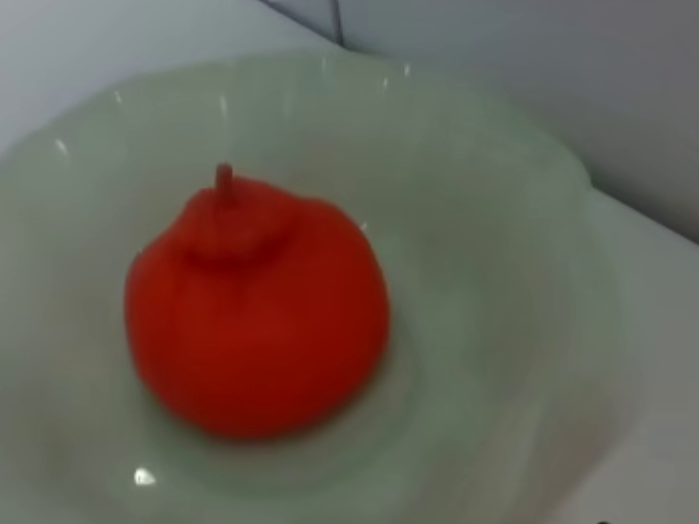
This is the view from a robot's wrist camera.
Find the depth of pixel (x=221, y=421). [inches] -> ~15.0 inches
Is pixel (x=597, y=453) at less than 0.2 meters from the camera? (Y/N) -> N
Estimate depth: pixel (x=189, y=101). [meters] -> ~0.442 meters
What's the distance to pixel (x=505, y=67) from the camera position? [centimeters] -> ~47.1 centimeters
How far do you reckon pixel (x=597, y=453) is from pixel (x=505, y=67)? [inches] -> ~6.4 inches
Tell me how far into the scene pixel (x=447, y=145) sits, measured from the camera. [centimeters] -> ~43.2 centimeters
